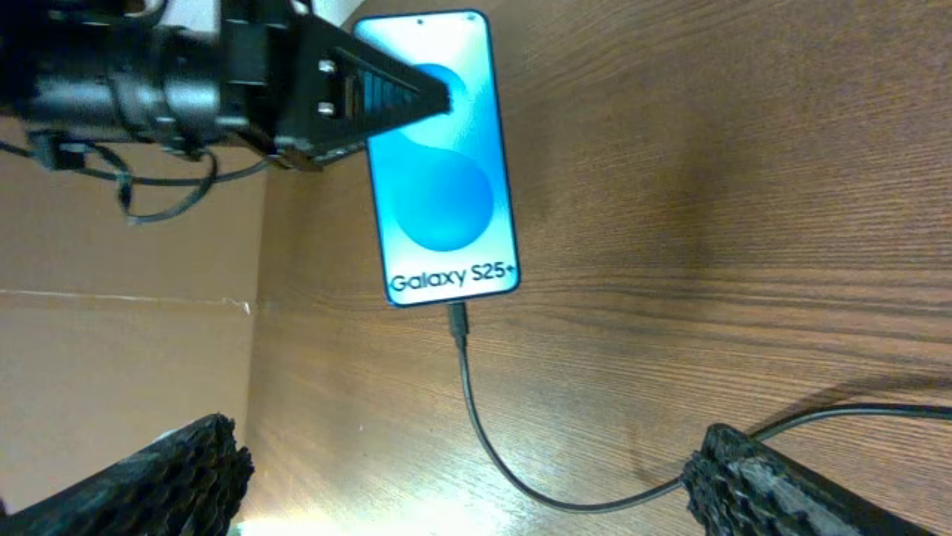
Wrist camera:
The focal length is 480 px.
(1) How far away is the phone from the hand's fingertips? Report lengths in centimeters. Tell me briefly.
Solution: 19.1 cm, roughly.
